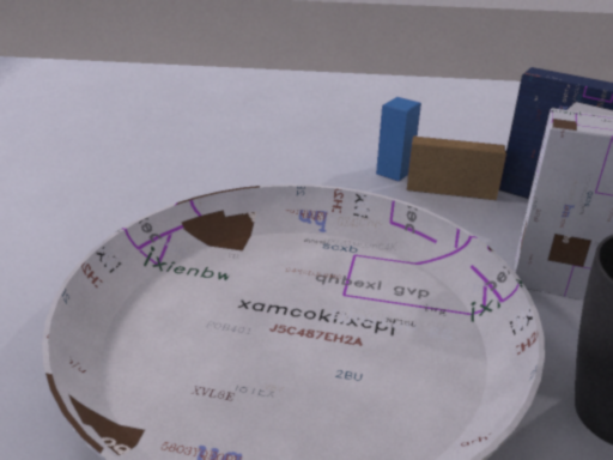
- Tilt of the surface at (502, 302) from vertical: 40 degrees
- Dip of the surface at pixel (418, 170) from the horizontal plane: 90 degrees
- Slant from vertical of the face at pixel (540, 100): 0 degrees
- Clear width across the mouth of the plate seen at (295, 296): 23 cm
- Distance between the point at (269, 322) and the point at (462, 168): 20 cm
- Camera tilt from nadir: 58 degrees
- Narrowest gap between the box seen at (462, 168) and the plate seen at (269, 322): 7 cm
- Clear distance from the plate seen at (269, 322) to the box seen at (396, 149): 8 cm
